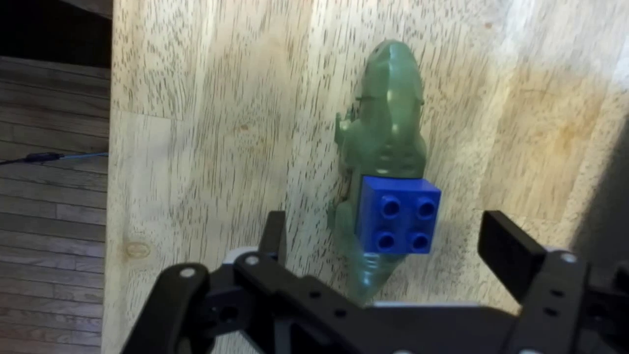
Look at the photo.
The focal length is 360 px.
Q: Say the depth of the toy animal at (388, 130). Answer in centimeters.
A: 17.3 centimeters
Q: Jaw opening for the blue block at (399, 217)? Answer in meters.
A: 0.036 meters
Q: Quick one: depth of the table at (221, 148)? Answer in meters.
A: 0.220 meters
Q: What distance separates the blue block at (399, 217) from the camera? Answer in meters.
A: 0.165 meters
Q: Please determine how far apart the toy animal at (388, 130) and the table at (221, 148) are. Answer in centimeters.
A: 10.4 centimeters
